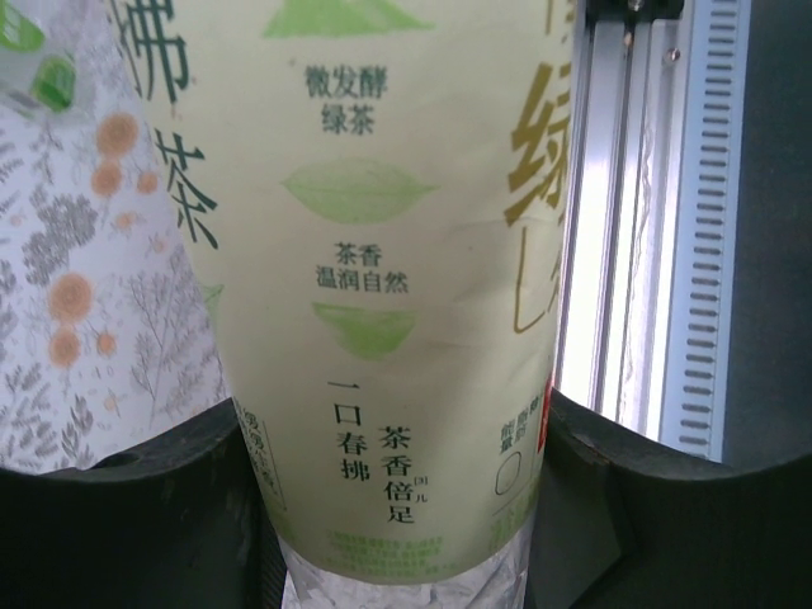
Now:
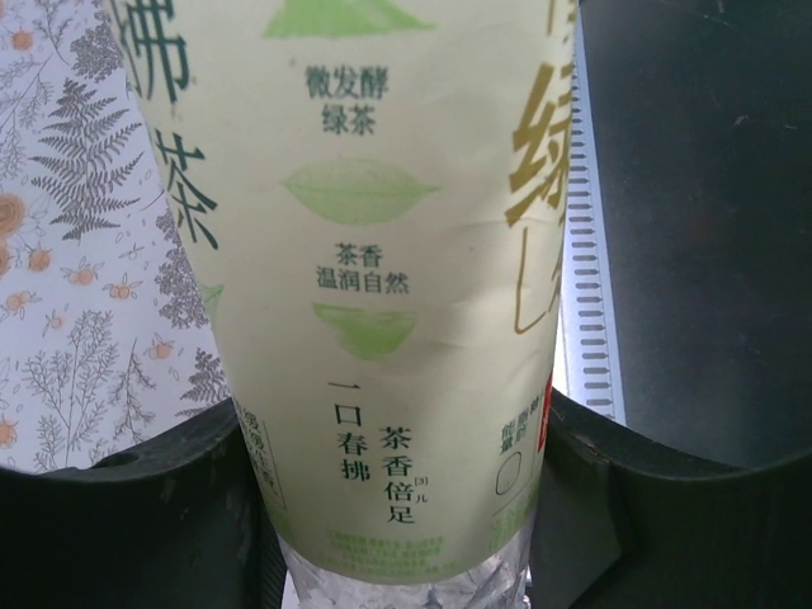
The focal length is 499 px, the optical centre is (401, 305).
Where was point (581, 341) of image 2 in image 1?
[687, 341]
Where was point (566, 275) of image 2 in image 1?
[683, 267]
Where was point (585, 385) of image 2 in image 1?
[684, 388]
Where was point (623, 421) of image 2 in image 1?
[718, 434]
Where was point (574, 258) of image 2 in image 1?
[695, 250]
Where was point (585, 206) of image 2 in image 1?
[718, 193]
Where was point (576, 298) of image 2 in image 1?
[690, 294]
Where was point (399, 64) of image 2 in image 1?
moved
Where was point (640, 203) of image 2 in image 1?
[784, 197]
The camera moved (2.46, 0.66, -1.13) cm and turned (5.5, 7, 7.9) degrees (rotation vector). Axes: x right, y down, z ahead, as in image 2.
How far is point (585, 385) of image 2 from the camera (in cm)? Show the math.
Same point in image 1: (684, 388)
Lens distortion: small
With the camera's turn undone = (684, 388) rotated by (-5.5, -7, -7.9) degrees = (624, 397)
Parallax in x = 624 - 585 = 39 px
Pixels from centre = 624 - 401 = 223 px
Depth = (focal length * move right - pixels from centre * move ahead) / parallax = (499 * 2.46 - 223 * (-1.13)) / 39 = (1227.54 - (-251.99)) / 39 = 1479.53 / 39 = 37.9 cm
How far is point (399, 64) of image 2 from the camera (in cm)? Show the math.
Same point in image 1: it moved, so can't triangulate
Depth ≈ 4.8 cm
